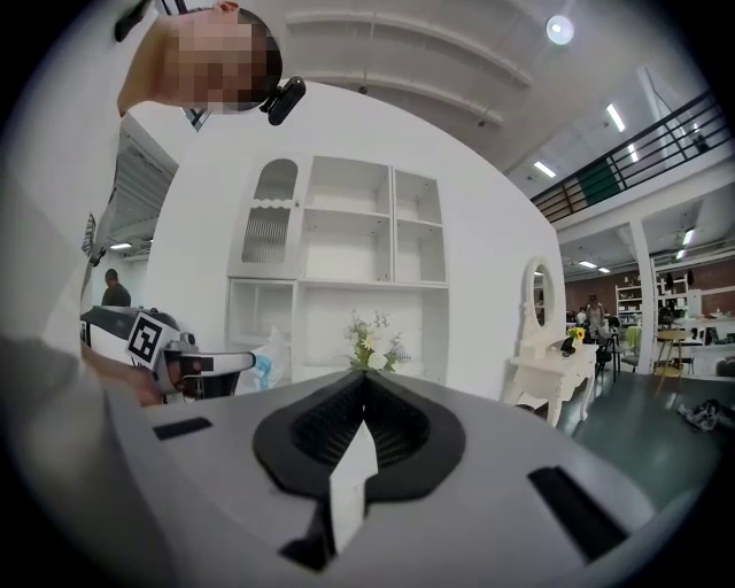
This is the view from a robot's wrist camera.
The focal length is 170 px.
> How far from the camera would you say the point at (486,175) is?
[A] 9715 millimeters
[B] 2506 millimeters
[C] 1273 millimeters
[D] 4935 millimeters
C
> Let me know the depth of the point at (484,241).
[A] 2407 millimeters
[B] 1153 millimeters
B
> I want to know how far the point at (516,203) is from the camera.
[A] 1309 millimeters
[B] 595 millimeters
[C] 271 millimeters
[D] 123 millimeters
A
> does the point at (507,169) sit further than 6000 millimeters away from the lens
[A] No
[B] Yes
A
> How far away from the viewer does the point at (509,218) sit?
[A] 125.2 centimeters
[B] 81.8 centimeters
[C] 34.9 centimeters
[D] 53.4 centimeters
A
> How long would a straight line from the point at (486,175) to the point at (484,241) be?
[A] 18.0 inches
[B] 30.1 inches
B
